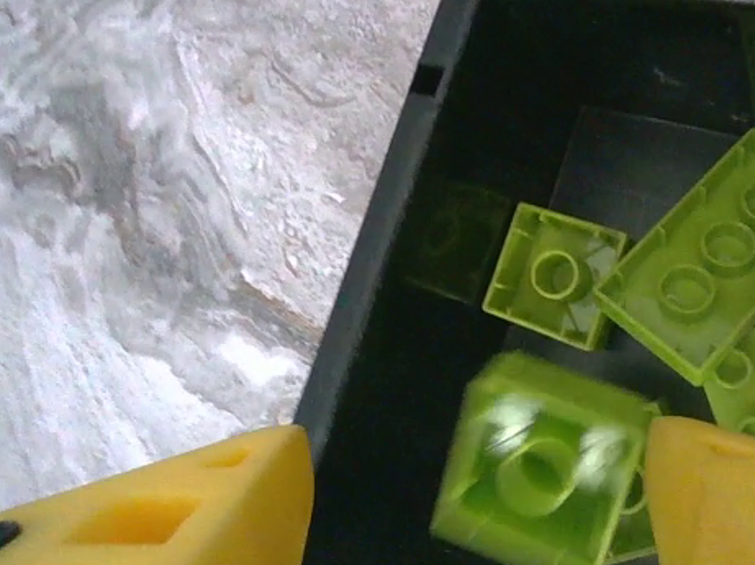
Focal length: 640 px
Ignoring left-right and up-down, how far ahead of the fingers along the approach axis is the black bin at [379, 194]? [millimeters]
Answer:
54 mm.
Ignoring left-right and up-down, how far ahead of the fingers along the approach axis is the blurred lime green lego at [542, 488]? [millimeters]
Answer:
28 mm.
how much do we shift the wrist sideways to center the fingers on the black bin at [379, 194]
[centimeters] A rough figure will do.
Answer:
Left: 2 cm.
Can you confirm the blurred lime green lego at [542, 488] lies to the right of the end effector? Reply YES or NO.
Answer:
YES.
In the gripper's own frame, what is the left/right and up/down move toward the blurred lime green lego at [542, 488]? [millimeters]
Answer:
Right: 14 mm, then down: 39 mm.
